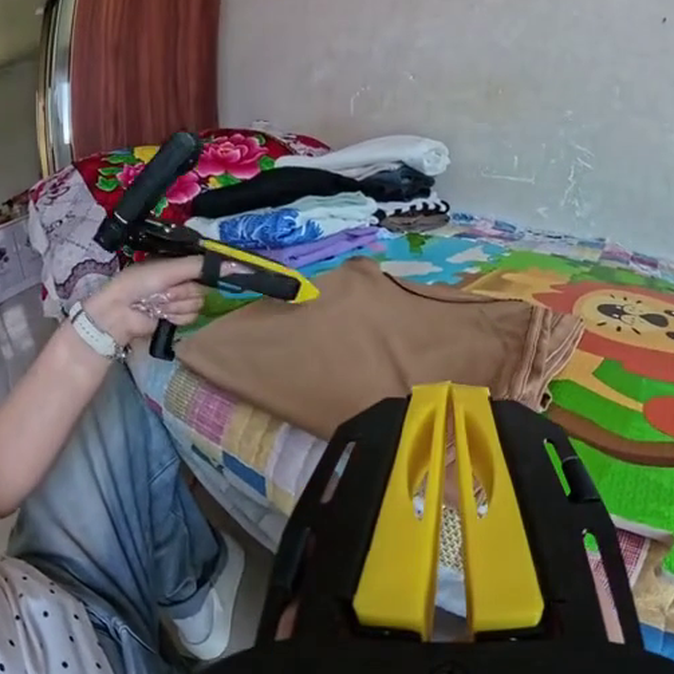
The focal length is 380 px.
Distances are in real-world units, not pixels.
The point at (144, 410) lies at a distance from the point at (198, 357) of about 34.2 centimeters.
The point at (442, 208) appears at a camera distance of 143.9 centimeters.
The point at (442, 208) and the point at (481, 98) sit about 48.6 centimeters from each other.
